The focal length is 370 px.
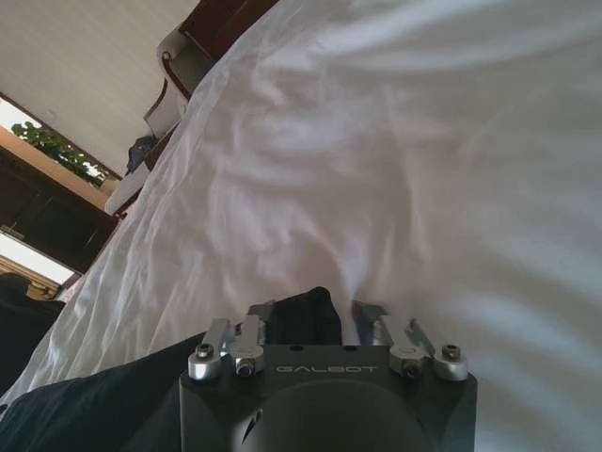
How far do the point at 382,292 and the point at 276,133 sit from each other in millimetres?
311

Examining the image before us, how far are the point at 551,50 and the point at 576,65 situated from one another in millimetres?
29

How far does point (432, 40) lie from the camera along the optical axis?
1.071 ft

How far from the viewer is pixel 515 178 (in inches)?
7.06

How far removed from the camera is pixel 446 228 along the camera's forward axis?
0.194m

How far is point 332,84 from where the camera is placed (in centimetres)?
43.1

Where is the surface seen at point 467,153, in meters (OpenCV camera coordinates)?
(0.101, -0.045, 0.217)

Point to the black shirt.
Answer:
(304, 315)

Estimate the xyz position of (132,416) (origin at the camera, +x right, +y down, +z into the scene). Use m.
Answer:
(-0.123, 0.140, 0.272)

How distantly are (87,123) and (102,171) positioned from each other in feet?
4.113

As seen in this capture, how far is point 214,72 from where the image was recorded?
1325 millimetres

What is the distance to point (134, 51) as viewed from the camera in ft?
11.006

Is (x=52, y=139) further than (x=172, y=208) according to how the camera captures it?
Yes

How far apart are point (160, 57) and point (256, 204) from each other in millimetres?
2731

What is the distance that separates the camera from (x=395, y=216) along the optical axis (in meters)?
0.232

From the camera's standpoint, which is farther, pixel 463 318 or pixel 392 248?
pixel 392 248

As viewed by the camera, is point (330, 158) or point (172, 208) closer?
point (330, 158)

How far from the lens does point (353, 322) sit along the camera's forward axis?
205 mm
